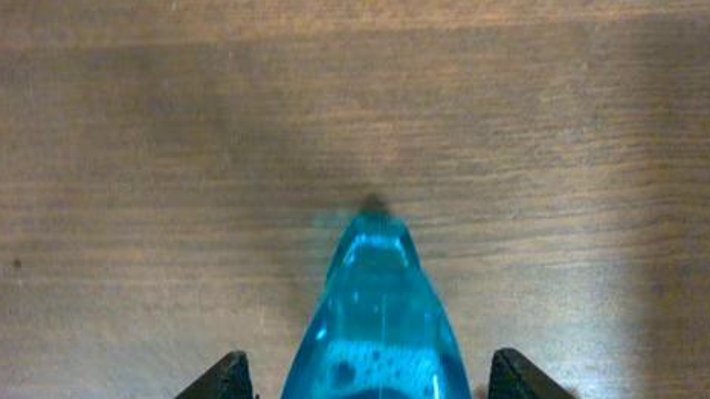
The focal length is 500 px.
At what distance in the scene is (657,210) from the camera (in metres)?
0.209

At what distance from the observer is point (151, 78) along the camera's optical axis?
21.2cm

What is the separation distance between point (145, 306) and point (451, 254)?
0.136 metres

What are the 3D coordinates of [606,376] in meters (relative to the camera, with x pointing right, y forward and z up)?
(0.113, 0.216, -0.080)

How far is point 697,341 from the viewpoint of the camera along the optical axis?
0.214 m

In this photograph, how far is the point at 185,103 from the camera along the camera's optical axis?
21.2 cm

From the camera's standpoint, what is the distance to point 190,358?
222mm

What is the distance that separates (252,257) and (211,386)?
14.0 centimetres

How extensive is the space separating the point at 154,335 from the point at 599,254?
0.651 feet

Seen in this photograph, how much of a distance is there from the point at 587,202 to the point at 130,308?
20.4 cm

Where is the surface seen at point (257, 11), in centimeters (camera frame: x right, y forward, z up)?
(-4.1, 20.8, 7.8)

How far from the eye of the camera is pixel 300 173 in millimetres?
213

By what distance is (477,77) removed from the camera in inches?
8.16

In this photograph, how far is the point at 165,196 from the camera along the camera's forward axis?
21.6cm

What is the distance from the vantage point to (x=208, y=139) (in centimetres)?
21.3

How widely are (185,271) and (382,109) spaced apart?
11.0cm

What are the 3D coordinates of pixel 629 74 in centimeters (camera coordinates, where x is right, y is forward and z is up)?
(11.7, 20.5, 5.3)

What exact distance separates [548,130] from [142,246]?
182 mm
